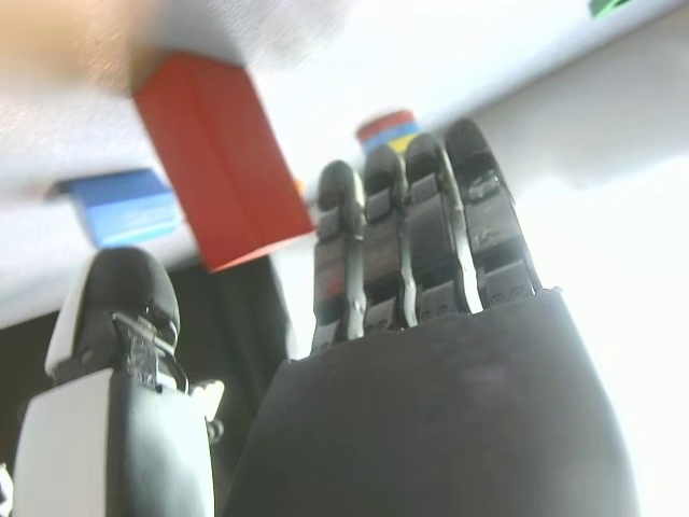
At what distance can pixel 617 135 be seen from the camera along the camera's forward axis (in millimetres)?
243

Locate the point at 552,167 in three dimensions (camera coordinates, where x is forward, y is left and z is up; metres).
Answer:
(0.271, -0.141, 0.082)

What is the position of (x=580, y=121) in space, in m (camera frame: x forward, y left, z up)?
(0.254, -0.153, 0.111)

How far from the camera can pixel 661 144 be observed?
232 mm

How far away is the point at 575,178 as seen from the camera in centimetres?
26.4

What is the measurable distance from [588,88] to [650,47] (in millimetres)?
40

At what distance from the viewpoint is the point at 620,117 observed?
24.0 centimetres

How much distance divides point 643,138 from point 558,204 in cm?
6.6

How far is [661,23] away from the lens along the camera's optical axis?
218 mm

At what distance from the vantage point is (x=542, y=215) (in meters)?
0.283

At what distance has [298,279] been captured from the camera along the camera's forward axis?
0.437 m

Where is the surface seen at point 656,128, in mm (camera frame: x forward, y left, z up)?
(230, -190, 97)

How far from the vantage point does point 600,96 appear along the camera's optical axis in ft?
0.803

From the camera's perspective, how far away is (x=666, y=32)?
0.217 m
